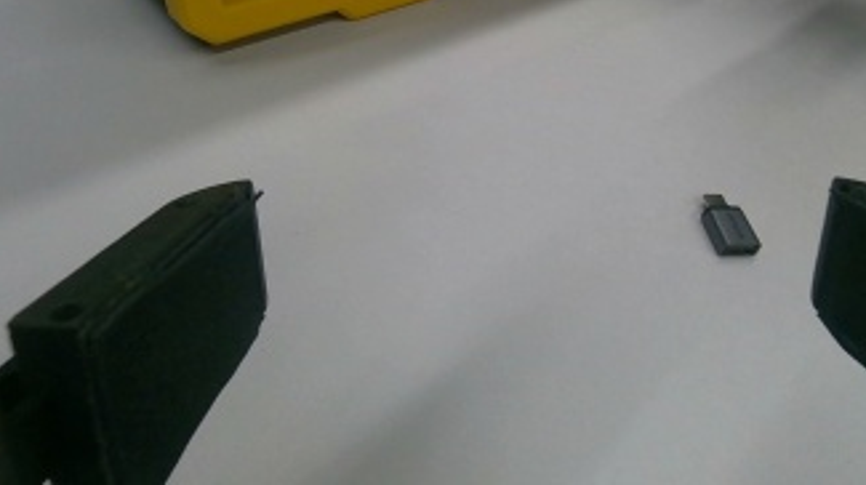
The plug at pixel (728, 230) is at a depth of 0.20 m.
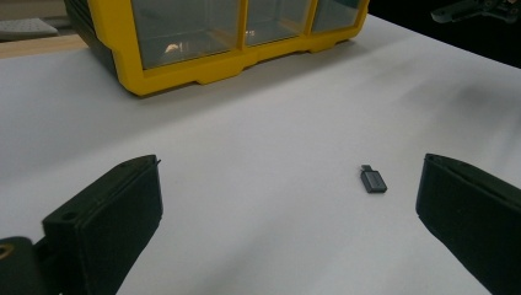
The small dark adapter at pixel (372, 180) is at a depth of 0.21 m.
